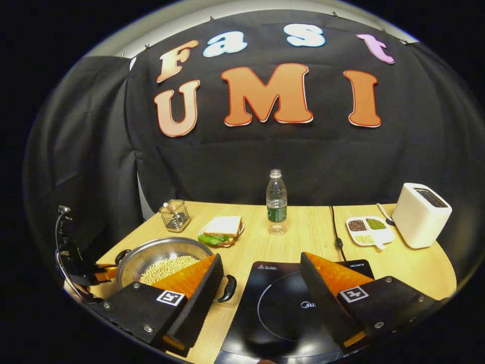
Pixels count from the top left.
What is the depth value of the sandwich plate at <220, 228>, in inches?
Its depth is about 18.8 inches.
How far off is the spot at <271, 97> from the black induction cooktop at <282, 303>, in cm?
It's about 70.7 centimetres.
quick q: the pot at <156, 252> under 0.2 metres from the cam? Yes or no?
no
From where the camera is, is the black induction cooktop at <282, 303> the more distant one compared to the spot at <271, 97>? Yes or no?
no
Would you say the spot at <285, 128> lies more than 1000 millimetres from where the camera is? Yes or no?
no
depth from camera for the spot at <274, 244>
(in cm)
Maybe 43.7 centimetres.
